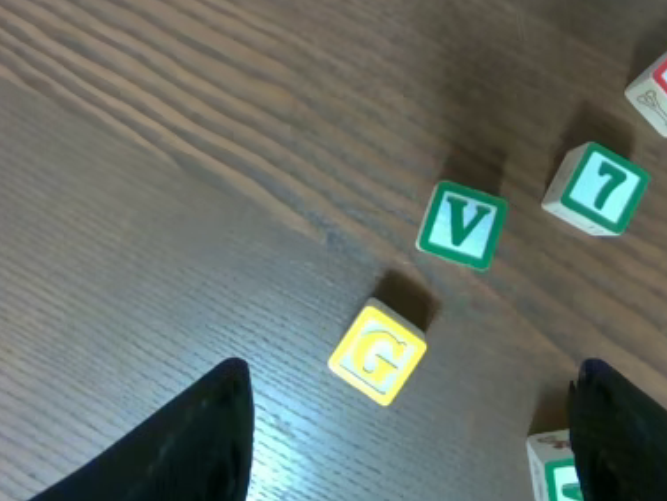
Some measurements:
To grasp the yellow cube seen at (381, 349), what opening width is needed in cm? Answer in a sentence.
To grasp the yellow cube seen at (381, 349), the gripper must open about 3.0 centimeters.
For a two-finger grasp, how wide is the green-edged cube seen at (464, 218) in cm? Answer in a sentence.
The breadth of the green-edged cube seen at (464, 218) is about 3.0 centimeters.
